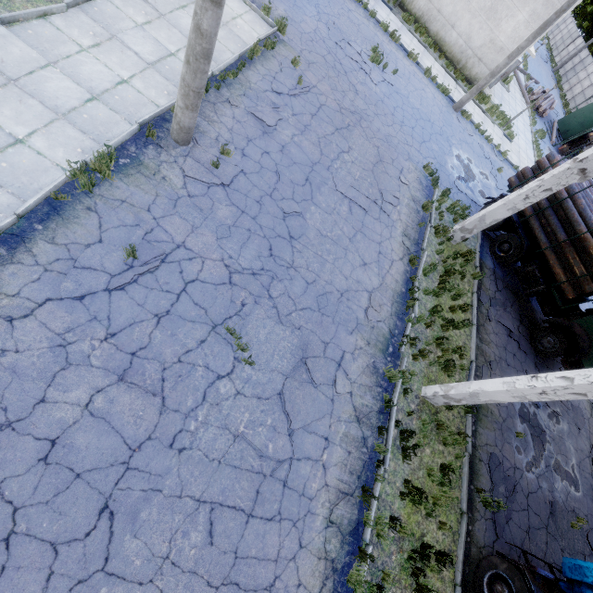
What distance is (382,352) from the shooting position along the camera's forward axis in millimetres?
8383

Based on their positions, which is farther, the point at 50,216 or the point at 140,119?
the point at 140,119

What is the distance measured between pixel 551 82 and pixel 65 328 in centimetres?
6026

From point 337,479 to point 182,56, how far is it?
1182 cm

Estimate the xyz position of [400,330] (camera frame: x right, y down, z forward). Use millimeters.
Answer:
(3186, 1034, 9062)

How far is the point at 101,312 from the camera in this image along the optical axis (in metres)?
5.36

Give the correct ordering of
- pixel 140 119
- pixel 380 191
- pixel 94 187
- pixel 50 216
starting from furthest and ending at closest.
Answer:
pixel 380 191, pixel 140 119, pixel 94 187, pixel 50 216

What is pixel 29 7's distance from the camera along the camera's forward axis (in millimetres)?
6676

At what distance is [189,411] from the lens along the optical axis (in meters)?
5.52

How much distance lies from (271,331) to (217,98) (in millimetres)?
6965

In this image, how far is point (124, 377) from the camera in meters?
5.17

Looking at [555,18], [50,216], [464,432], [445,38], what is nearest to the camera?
[50,216]

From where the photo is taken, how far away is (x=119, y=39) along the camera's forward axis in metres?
7.59

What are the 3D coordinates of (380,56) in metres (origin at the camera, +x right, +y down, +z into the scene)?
(4.18, -12.00, 14.80)

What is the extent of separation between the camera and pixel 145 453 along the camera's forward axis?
4988 millimetres

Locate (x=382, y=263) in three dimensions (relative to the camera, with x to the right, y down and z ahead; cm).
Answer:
(281, -108, 971)

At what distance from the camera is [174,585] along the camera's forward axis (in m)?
4.61

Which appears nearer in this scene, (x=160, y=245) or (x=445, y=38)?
(x=160, y=245)

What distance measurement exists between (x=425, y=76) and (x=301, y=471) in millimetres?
21442

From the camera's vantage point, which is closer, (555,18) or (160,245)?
(160,245)

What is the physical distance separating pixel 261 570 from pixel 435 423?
571 cm

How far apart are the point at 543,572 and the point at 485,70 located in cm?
2653

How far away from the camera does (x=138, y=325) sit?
18.3 ft
